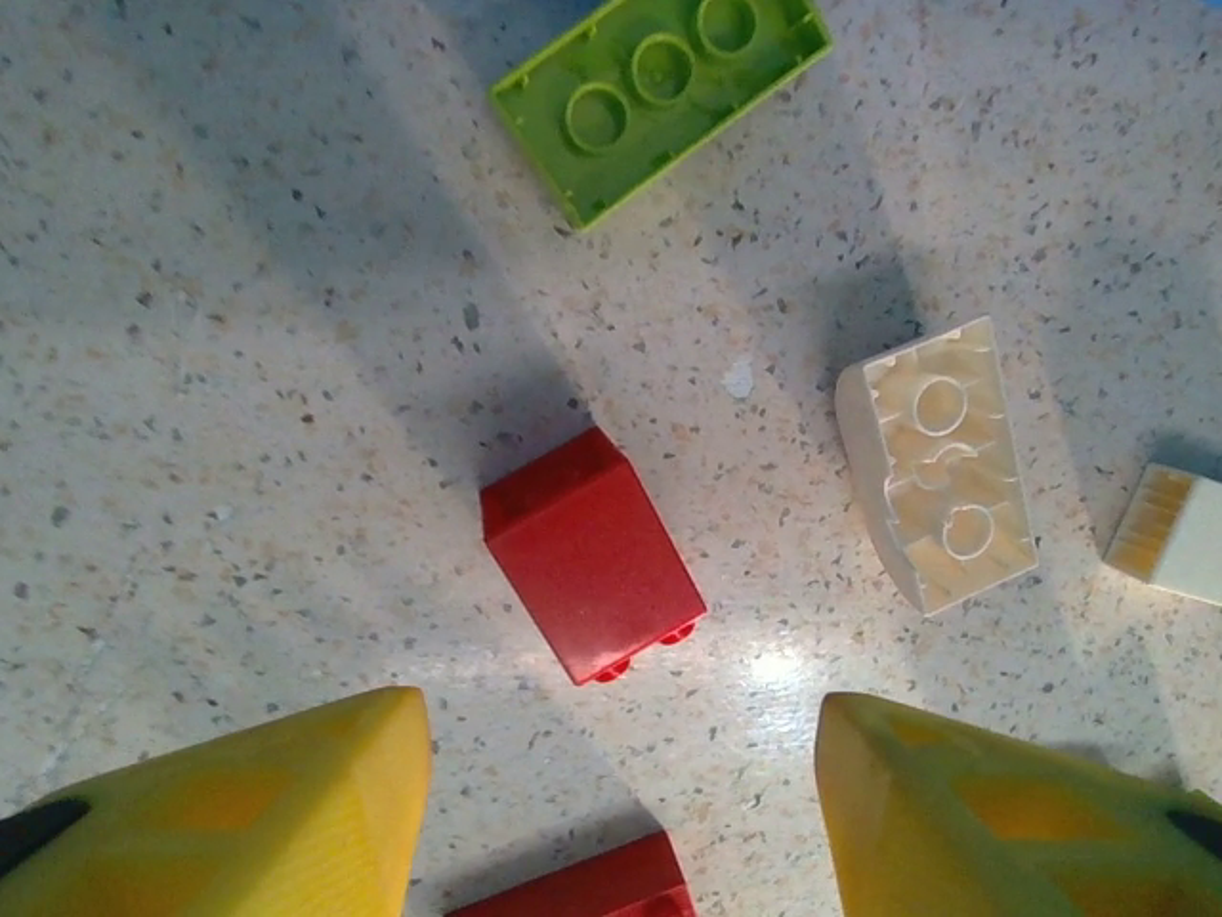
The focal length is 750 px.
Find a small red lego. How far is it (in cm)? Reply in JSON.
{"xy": [594, 554], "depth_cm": 14.6}
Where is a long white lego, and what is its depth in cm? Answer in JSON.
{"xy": [940, 465], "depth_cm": 16.8}
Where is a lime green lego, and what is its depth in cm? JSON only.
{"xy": [659, 86], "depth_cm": 14.7}
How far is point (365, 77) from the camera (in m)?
0.145
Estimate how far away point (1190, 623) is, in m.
0.224
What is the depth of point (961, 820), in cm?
6.1
